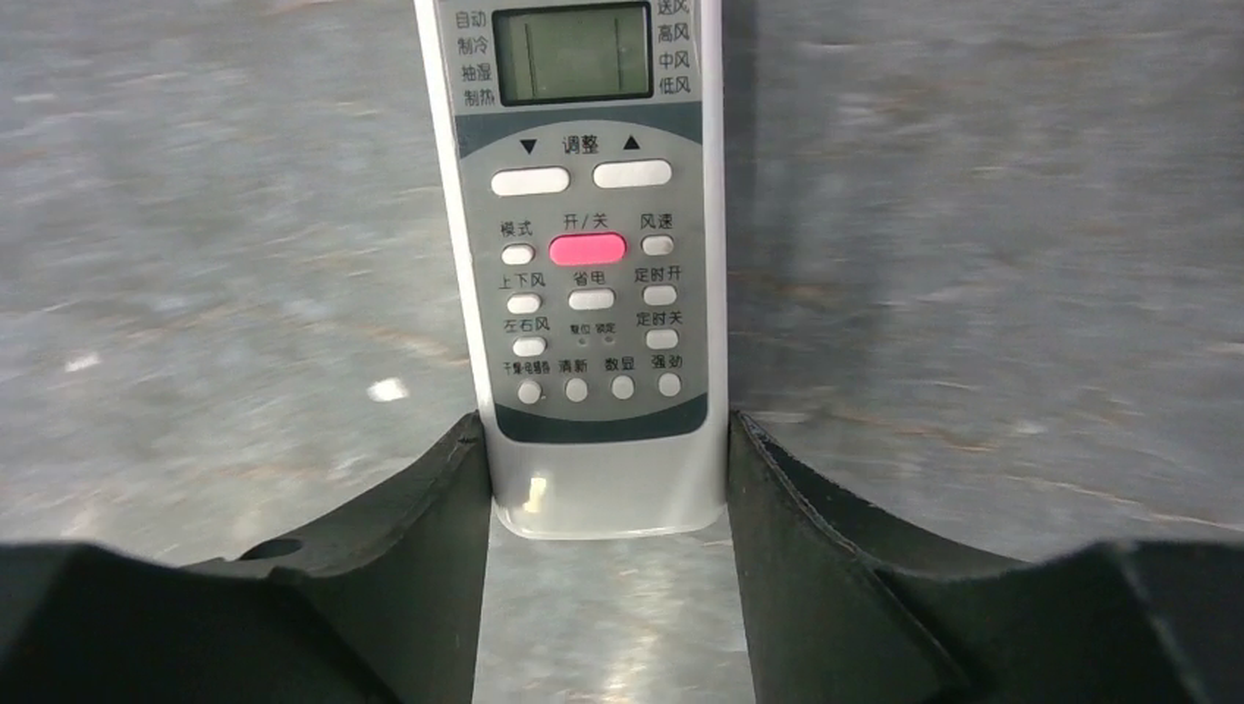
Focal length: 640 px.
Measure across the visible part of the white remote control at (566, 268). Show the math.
True size ~ 5.1 cm
Endpoints: (456, 270), (723, 266)
Apparent size = sqrt((723 - 456)**2 + (270 - 266)**2) = 267 px
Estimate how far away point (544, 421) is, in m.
0.132
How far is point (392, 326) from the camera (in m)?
0.164
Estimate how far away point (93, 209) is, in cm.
16.8
